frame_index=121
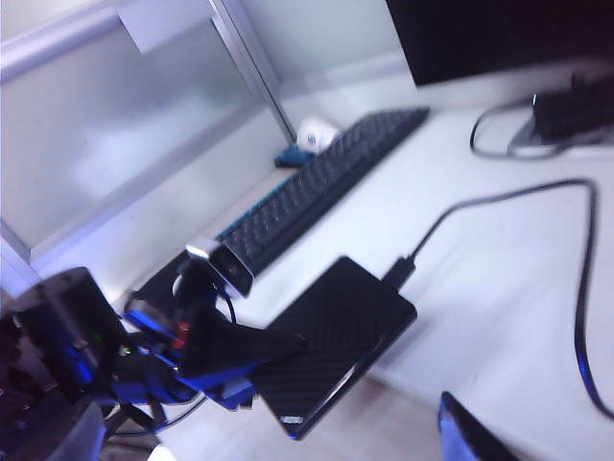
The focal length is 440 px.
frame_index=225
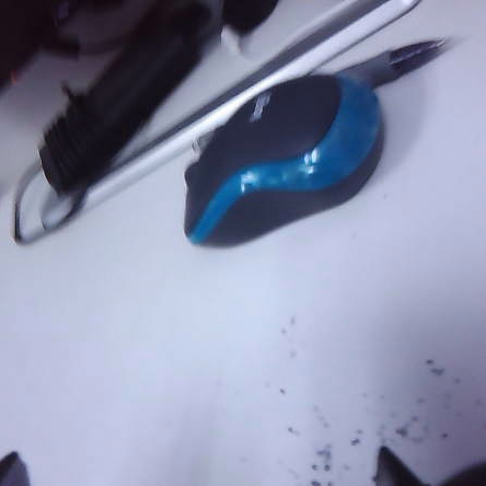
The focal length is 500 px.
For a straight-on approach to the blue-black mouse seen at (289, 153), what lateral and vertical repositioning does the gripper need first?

2.1 cm right / 2.1 cm up

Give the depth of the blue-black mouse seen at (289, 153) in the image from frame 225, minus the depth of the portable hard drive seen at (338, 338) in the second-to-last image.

-12.2 cm

